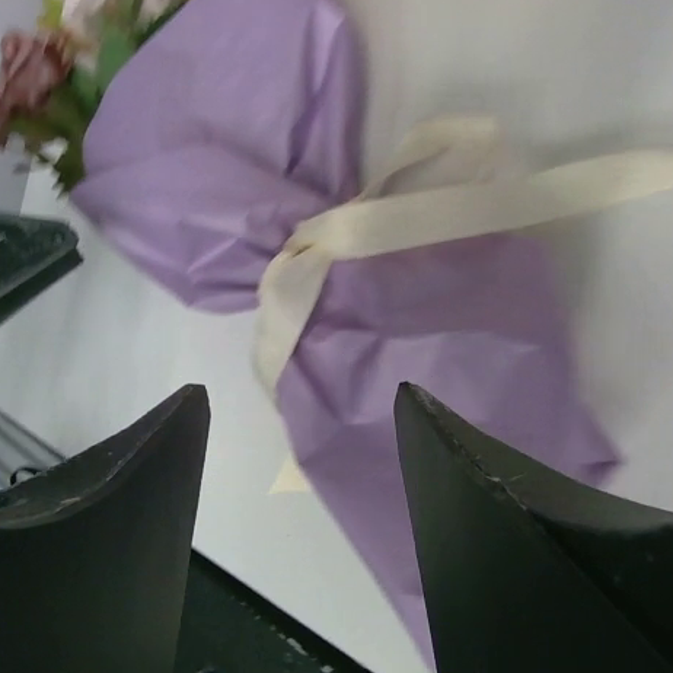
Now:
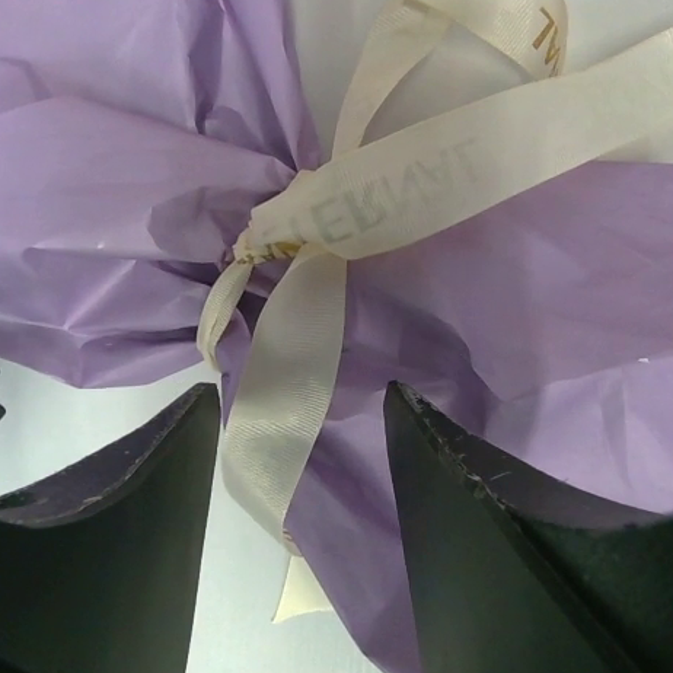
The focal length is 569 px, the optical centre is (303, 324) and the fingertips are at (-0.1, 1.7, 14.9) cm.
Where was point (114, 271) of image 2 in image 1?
[223, 243]
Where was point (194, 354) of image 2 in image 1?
[254, 299]
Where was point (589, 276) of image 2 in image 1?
[455, 288]
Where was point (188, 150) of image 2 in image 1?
[274, 185]
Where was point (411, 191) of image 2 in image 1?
[373, 230]
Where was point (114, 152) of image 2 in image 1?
[236, 178]
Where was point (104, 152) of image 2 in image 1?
[231, 177]
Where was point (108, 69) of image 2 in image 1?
[247, 132]
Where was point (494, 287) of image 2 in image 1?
[404, 286]
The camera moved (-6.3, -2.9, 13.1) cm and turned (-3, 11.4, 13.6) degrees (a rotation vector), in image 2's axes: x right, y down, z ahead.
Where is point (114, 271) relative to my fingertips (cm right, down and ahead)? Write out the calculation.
Match in image 1: (223, 243)
Lens distortion: small
With the camera's turn undone = (223, 243) rotated by (3, -11.4, -13.6) degrees = (80, 244)
Disparity in x = 80 - 114 = -34 px
Pixels from centre = 80 - 303 = -223 px
Depth = (focal length * move right - pixels from centre * move ahead) / disparity = (569 * (-6.3) - (-223) * 13.1) / (-34) = (-3584.7 - (-2921.3)) / (-34) = -663.4 / (-34) = 19.5 cm
Right of the camera = (x - centre x) * depth / focal length = (114 - 303) * 19.5 / 569 = -6.5 cm
Down from the camera = (y - centre y) * depth / focal length = (271 - 324) * 19.5 / 569 = -1.8 cm
From the fingertips = (right, down, depth) - fingertips = (-6.5, -1.8, 19.5) - (-0.1, 1.7, 14.9) = (-6.4, -3.5, 4.6) cm
Would closing now pinch that exact spot? no
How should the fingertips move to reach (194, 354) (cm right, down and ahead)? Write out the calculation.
Match in image 1: (254, 299)
Lens distortion: small
With the camera's turn undone = (254, 299) rotated by (3, -11.4, -13.6) degrees = (129, 294)
Disparity in x = 129 - 194 = -65 px
Pixels from centre = 129 - 303 = -174 px
Depth = (focal length * move right - pixels from centre * move ahead) / disparity = (569 * (-6.3) - (-174) * 13.1) / (-65) = (-3584.7 - (-2279.4)) / (-65) = -1305.3 / (-65) = 20.1 cm
Right of the camera = (x - centre x) * depth / focal length = (194 - 303) * 20.1 / 569 = -3.9 cm
Down from the camera = (y - centre y) * depth / focal length = (354 - 324) * 20.1 / 569 = 1.1 cm
From the fingertips = (right, down, depth) - fingertips = (-3.9, 1.1, 20.1) - (-0.1, 1.7, 14.9) = (-3.8, -0.6, 5.2) cm
Would closing now pinch that exact spot? no
